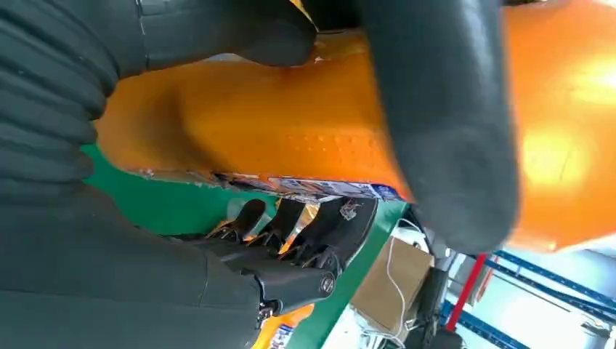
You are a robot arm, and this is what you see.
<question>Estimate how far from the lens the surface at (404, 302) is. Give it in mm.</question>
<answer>750 mm from the camera.</answer>
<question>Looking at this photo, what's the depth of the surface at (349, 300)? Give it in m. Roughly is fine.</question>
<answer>I'd estimate 0.73 m.</answer>
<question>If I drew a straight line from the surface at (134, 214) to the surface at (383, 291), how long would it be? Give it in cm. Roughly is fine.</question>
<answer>That's roughly 65 cm.</answer>
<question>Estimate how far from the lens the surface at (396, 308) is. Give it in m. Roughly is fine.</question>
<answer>Close to 0.75 m.</answer>
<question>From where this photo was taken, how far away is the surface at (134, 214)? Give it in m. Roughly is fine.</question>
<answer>0.27 m, roughly.</answer>
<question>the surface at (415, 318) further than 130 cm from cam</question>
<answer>No</answer>
